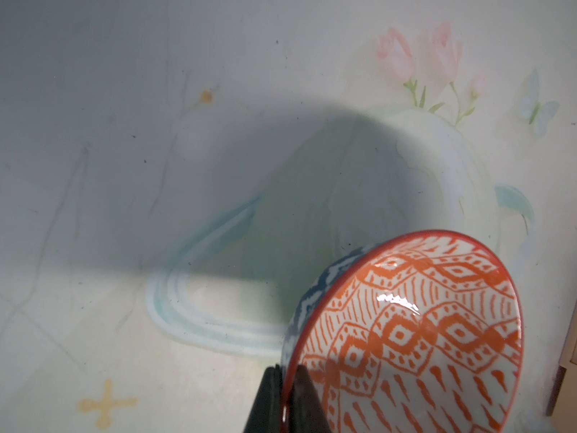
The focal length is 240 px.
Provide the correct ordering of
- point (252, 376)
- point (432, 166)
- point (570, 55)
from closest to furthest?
1. point (252, 376)
2. point (432, 166)
3. point (570, 55)

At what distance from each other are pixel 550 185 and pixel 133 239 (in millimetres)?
290

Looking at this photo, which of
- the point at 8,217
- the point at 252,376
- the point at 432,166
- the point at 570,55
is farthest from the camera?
the point at 570,55

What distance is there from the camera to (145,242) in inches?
4.29

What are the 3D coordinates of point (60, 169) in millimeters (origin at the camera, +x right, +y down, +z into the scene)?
(-92, -18, 98)

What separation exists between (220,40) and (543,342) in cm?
33.2

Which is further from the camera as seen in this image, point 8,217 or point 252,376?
point 252,376

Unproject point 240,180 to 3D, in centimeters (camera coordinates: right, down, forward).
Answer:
(-2.4, -1.6, 12.0)

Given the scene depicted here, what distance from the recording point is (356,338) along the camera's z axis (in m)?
0.13

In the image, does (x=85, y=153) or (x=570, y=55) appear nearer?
(x=85, y=153)

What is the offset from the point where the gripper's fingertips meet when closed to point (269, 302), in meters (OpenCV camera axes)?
(-0.010, -0.011, 0.038)

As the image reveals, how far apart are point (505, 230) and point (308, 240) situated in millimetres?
160

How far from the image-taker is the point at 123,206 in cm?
10.5

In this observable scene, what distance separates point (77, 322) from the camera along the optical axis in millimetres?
103

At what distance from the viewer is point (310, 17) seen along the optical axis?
0.12 metres

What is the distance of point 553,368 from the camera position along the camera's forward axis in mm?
224

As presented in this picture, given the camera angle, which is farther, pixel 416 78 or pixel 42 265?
pixel 416 78

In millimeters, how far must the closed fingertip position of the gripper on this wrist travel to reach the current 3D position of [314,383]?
28

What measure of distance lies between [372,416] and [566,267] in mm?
229

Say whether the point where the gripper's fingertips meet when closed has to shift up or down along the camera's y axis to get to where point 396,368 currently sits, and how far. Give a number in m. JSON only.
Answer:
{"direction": "down", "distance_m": 0.021}

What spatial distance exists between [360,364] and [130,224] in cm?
13.0

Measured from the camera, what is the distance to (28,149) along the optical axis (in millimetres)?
94

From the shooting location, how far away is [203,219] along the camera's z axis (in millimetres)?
116

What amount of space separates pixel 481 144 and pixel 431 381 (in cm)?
14.5

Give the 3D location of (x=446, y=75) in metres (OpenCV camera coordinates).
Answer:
(0.096, -0.079, 0.153)

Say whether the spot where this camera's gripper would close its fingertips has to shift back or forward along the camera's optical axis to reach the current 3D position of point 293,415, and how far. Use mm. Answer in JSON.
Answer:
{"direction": "back", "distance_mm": 26}

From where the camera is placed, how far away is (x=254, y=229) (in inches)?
4.88
